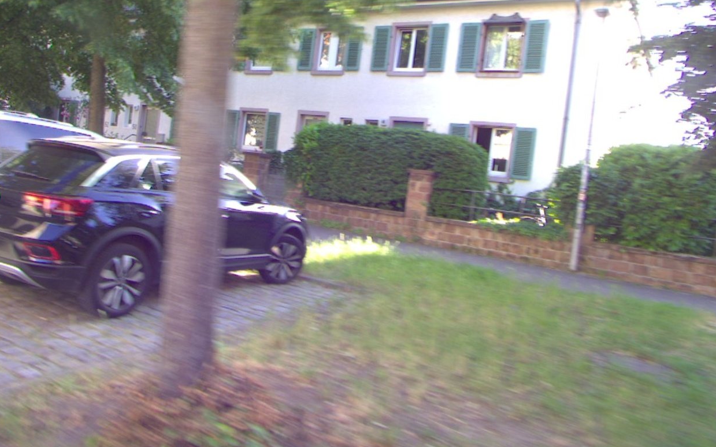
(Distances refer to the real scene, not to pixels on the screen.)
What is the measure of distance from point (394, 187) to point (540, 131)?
483cm

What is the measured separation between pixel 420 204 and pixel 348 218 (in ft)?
6.08

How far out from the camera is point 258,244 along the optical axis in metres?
6.81

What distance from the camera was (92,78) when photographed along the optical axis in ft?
40.4

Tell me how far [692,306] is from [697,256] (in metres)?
2.79

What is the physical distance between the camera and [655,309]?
7174mm

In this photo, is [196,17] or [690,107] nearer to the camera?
[196,17]

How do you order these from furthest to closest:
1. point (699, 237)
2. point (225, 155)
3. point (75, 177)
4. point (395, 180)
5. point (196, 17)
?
point (395, 180) → point (699, 237) → point (75, 177) → point (225, 155) → point (196, 17)

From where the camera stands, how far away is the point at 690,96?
6562mm

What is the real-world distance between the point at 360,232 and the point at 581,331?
24.7ft

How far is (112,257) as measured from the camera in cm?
495

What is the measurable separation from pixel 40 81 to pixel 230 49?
1228cm

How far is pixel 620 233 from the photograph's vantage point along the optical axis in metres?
11.0

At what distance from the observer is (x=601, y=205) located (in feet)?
35.1

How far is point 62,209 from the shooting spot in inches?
183

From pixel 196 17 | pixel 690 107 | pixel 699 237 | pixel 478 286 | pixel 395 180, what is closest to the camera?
pixel 196 17

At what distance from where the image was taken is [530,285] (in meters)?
8.32

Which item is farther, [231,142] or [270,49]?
[270,49]

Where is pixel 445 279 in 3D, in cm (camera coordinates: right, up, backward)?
(122, -75, -805)

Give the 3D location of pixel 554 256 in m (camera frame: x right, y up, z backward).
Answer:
(3.78, -0.61, -11.18)

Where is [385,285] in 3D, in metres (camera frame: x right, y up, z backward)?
(0.35, -0.76, -7.43)

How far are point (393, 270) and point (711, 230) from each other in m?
6.56

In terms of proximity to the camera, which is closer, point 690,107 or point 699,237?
point 690,107
